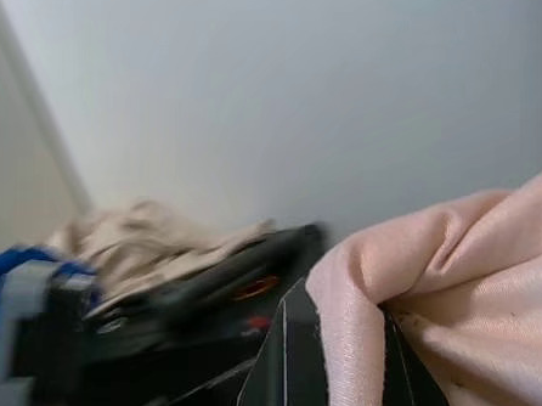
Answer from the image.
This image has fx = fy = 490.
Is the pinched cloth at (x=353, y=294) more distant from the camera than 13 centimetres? No.
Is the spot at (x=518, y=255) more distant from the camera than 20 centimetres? No.
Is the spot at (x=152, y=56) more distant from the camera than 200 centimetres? No.
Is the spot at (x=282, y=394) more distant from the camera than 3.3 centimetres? Yes.
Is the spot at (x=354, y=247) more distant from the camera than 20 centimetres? No.
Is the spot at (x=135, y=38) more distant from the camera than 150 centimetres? No.
